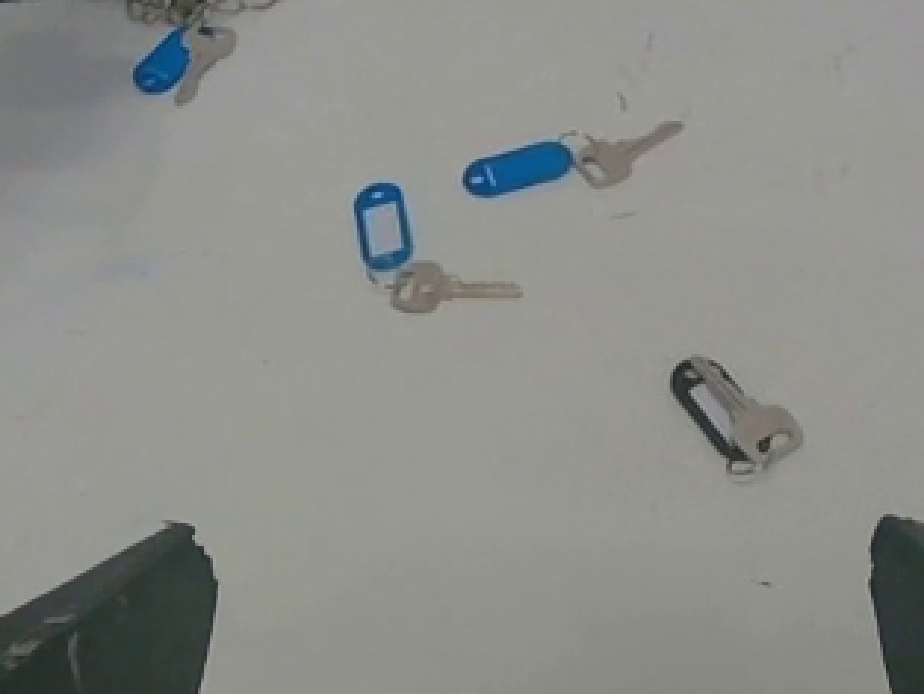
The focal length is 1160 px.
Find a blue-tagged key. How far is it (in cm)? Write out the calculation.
Pixel: (535, 163)
Opposite edges: (463, 184), (571, 153)
Size in the image = √((571 − 463)² + (184 − 153)²) = 112 px
Actual size ≈ 4.9 cm
Depth = focal length × actual size ÷ size in the image = 1160 × 4.9 ÷ 112 = 50.8 cm
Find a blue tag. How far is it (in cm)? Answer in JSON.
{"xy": [385, 237], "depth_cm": 48.6}
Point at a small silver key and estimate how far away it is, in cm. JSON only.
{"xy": [600, 163], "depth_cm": 50.3}
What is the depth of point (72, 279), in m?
0.490
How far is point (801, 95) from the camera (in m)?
0.517
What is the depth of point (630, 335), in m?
0.453
